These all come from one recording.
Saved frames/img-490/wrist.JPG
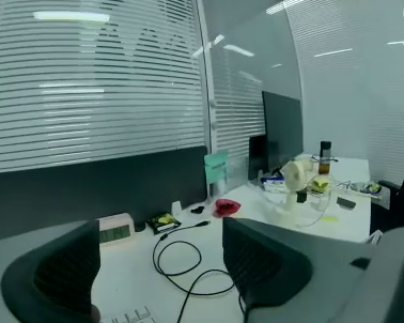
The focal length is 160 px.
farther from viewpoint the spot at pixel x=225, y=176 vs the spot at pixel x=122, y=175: spot at pixel x=225, y=176
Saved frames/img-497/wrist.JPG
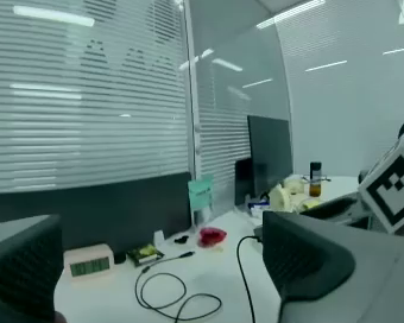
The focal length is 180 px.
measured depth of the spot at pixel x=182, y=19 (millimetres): 763
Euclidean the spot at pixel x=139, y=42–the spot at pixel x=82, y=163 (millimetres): 536
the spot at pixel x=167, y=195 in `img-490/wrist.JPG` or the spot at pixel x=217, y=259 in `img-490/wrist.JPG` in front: spot at pixel x=217, y=259 in `img-490/wrist.JPG`
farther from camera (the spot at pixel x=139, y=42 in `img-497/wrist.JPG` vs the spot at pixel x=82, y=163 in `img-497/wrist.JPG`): spot at pixel x=139, y=42 in `img-497/wrist.JPG`
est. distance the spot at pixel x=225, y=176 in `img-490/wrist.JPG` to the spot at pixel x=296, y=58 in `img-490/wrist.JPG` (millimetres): 1726
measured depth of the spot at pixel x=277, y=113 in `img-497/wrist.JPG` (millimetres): 1565
